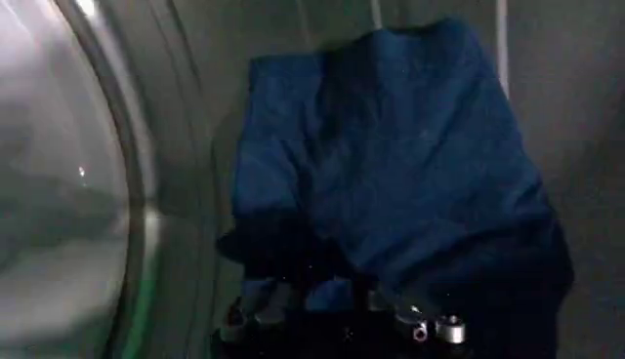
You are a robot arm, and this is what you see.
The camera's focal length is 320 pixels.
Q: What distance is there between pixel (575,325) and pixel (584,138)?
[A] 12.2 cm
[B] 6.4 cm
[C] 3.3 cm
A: A
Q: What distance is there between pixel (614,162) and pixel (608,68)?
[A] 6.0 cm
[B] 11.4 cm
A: A
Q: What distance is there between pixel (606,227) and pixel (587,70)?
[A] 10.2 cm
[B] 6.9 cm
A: A
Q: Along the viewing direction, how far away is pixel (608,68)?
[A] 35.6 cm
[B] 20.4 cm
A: B
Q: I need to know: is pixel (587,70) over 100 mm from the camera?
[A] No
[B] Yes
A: B
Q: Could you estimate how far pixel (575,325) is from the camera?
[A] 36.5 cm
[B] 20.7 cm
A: B
